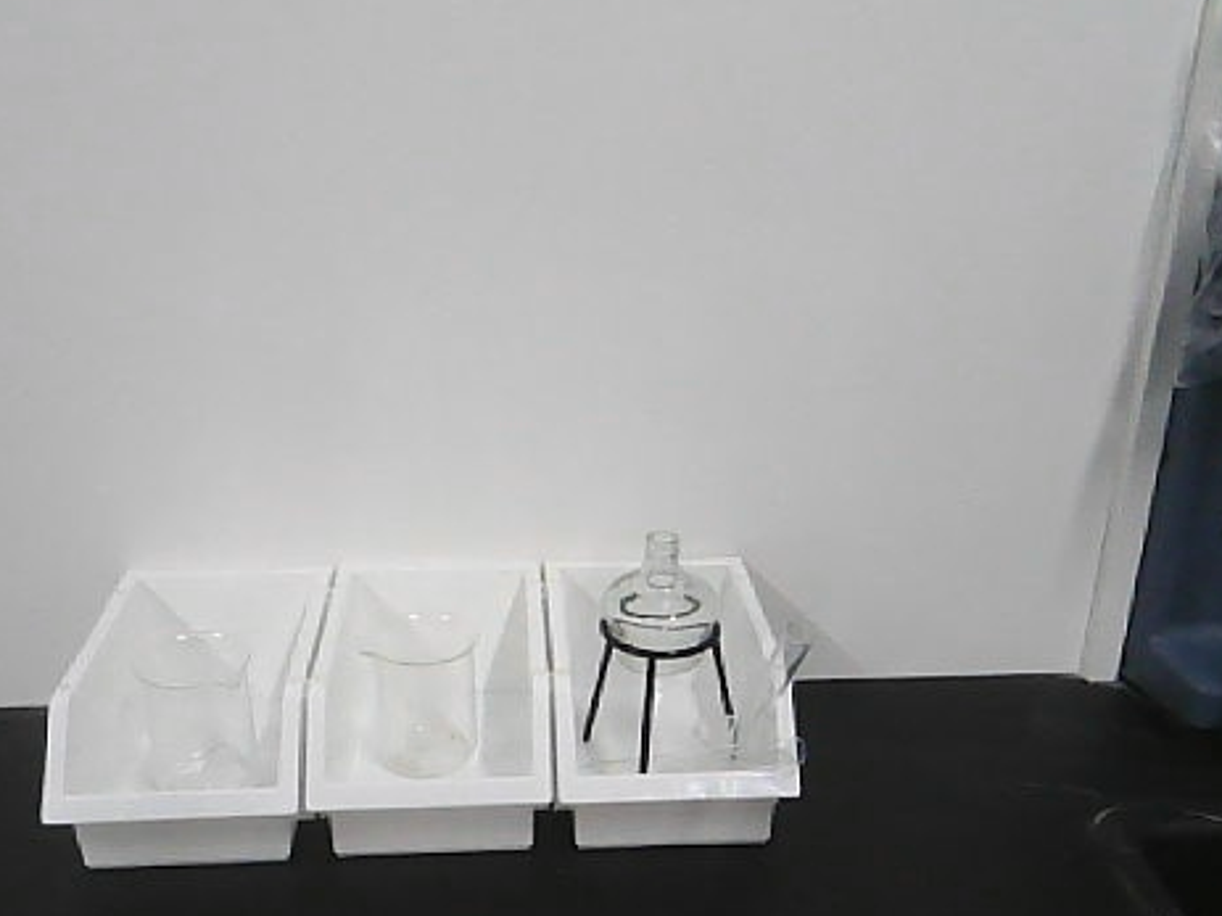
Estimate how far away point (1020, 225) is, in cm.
92.5
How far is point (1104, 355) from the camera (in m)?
0.969
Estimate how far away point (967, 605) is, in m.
1.037
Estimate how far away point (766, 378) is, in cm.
94.7
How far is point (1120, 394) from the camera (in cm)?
98.2
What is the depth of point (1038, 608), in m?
1.052
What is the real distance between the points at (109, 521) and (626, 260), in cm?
42.9
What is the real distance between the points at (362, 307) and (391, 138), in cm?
11.6
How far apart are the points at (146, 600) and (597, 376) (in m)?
0.377
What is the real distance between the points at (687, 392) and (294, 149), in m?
0.321
